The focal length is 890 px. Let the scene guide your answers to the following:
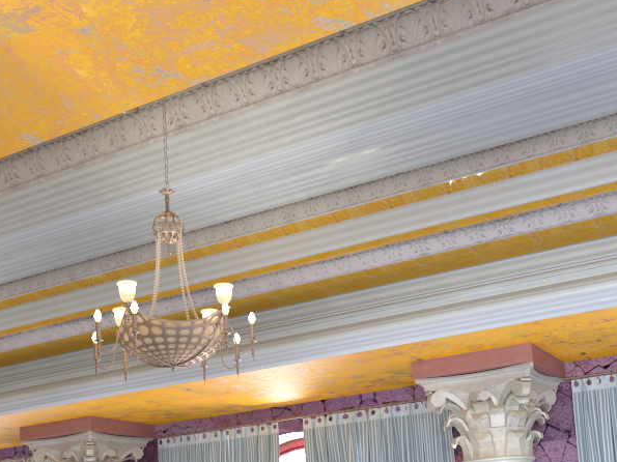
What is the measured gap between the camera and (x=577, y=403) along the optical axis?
25.2 feet

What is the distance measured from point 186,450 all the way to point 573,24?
6.27 metres

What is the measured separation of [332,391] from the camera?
8.66 meters

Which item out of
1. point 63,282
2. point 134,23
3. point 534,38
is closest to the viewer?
point 134,23

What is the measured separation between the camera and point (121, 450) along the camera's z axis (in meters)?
9.75

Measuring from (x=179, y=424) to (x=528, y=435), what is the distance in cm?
429

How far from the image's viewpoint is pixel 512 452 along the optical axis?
7190mm

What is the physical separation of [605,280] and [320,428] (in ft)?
12.3

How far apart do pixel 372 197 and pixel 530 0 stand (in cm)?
166

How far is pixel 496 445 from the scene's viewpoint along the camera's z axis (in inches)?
284

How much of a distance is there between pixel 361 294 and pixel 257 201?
1209 millimetres

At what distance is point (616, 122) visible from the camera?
5719 millimetres

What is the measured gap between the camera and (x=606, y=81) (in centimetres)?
568

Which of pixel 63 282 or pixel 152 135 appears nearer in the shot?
pixel 152 135

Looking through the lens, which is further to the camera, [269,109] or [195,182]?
[195,182]

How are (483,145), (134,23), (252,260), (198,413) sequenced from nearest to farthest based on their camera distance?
(134,23)
(483,145)
(252,260)
(198,413)

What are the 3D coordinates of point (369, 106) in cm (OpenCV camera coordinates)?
(40, -78, 608)

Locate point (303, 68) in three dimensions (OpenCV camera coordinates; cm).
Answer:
(-3, -103, 619)

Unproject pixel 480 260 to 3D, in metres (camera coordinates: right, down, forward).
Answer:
(1.31, 0.23, 6.83)

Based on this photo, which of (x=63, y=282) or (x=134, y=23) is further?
(x=63, y=282)

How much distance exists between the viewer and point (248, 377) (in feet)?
25.5

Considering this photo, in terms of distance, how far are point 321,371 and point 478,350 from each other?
4.53 ft

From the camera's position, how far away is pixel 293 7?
275 centimetres
